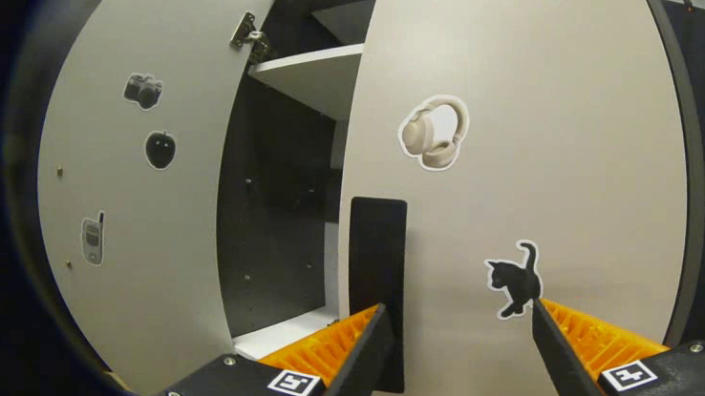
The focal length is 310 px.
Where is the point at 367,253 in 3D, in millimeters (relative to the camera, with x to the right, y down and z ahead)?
(8, 40, 195)

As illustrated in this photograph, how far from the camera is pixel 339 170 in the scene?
2.114ft

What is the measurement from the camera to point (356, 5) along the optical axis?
1.295ft

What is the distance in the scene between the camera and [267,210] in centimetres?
47.1

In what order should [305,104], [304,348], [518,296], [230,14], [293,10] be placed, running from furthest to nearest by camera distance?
[305,104]
[293,10]
[230,14]
[518,296]
[304,348]

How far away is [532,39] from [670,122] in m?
0.134

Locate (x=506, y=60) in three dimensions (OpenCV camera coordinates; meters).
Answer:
(0.110, -0.118, 0.186)

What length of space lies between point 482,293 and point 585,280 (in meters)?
0.073

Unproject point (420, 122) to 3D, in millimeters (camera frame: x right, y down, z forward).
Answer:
(49, -63, 215)

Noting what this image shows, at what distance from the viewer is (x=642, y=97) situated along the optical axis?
133 mm

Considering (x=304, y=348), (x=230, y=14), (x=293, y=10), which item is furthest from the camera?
(x=293, y=10)

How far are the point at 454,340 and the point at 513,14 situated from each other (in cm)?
30.3

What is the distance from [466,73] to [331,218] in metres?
0.482

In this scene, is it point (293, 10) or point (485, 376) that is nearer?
point (485, 376)

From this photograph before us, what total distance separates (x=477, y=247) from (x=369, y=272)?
0.246ft

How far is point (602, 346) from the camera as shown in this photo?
74 mm

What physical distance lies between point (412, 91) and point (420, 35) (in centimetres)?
6.2

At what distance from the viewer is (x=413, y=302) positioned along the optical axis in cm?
21.5

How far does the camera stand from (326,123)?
58.2 cm

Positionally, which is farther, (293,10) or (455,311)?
(293,10)

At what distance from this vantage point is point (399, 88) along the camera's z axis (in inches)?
8.88

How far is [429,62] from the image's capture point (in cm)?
21.5

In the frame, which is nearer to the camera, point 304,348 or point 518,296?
point 304,348
